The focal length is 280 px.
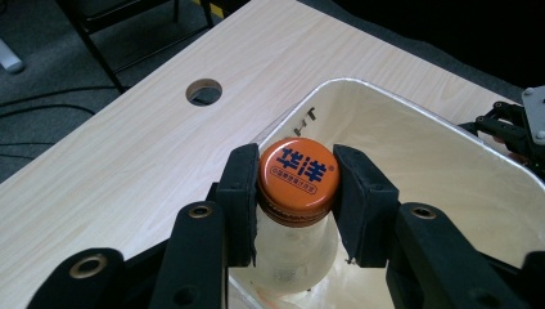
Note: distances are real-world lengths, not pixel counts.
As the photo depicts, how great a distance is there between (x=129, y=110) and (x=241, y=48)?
18.4 cm

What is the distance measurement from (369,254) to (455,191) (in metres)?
0.16

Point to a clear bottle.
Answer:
(293,254)

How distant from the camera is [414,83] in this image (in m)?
0.39

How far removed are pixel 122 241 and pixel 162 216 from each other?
4.4 cm

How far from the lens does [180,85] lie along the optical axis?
38.6 centimetres

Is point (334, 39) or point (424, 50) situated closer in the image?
point (334, 39)

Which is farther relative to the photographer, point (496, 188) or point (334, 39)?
point (334, 39)

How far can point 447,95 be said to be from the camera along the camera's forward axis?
0.38m

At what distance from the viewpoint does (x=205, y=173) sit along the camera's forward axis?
0.32 m

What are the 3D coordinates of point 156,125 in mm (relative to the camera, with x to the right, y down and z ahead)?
(-147, -37, 353)

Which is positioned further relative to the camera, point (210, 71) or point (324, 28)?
point (324, 28)

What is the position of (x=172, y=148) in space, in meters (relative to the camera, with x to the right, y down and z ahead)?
(-0.120, -0.007, 0.337)

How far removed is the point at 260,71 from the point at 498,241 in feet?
1.07

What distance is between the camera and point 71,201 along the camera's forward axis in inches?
11.91

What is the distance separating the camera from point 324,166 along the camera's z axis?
0.09m

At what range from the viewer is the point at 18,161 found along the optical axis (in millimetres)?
1039

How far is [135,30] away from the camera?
1.39 m
